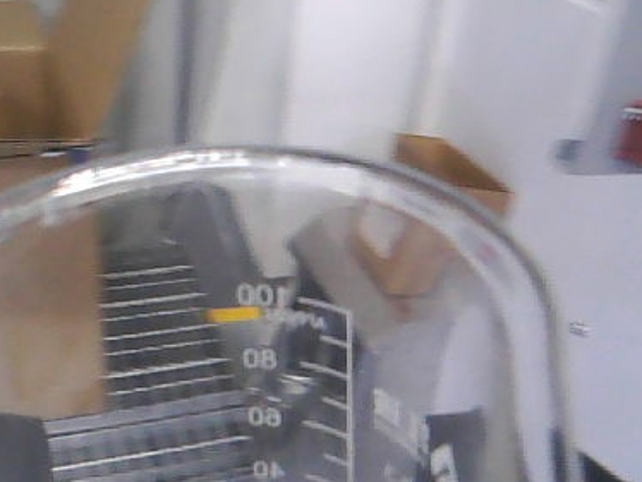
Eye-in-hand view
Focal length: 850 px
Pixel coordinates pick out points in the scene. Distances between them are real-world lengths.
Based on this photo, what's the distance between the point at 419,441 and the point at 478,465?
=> 1 cm.
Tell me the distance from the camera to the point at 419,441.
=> 10 cm.
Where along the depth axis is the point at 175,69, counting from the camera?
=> 159 cm.
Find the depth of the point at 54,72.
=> 126 cm.
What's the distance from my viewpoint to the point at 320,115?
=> 164 cm.
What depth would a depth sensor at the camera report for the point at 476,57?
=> 139 cm.
